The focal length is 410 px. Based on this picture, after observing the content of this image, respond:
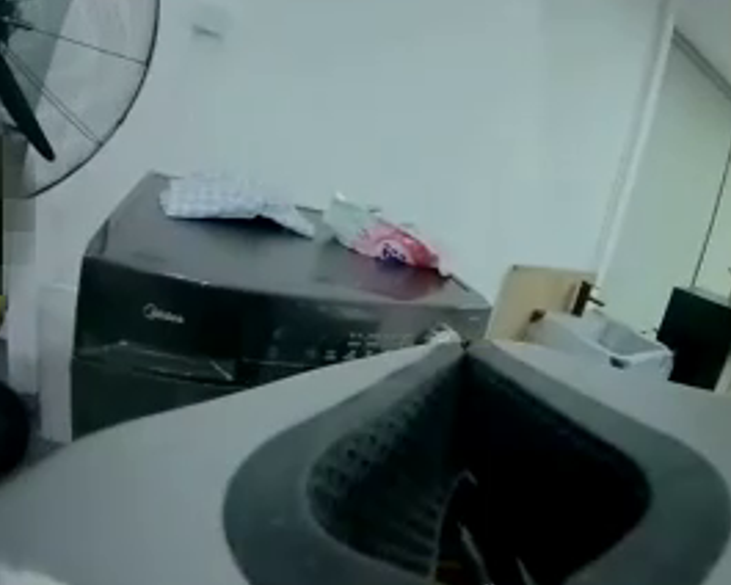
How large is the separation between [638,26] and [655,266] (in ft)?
5.529

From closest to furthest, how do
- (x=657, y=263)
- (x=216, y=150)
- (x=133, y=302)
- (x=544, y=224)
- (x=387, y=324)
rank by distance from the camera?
(x=133, y=302) → (x=387, y=324) → (x=216, y=150) → (x=544, y=224) → (x=657, y=263)

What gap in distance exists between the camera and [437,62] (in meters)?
1.191

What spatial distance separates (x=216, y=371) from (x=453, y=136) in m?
1.112

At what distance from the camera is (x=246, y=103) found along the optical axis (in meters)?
1.082

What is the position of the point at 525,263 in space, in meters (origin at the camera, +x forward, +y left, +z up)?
(1.715, -0.672, 0.099)

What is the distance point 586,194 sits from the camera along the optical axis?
1.708 metres

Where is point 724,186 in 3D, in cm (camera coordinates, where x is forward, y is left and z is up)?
(260.2, -295.2, 67.4)

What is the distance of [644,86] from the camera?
5.240 ft

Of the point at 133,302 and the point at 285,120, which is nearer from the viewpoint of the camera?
the point at 133,302

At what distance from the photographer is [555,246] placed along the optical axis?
5.760ft

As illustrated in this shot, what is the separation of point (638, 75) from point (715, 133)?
1.478 metres

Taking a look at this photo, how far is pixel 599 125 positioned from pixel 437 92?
90.5 cm

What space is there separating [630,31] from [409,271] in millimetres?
1758

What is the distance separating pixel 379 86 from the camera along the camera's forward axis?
117.4 centimetres

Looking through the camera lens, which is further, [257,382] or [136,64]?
[136,64]

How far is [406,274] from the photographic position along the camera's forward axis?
73.0 cm

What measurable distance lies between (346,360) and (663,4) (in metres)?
2.315

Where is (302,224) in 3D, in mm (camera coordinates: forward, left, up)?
(784, 119, 120)

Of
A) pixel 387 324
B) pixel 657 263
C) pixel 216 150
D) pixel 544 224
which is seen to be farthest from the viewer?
pixel 657 263

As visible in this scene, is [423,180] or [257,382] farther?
[423,180]

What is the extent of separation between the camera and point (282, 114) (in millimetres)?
1127

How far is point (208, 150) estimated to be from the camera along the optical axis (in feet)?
3.634
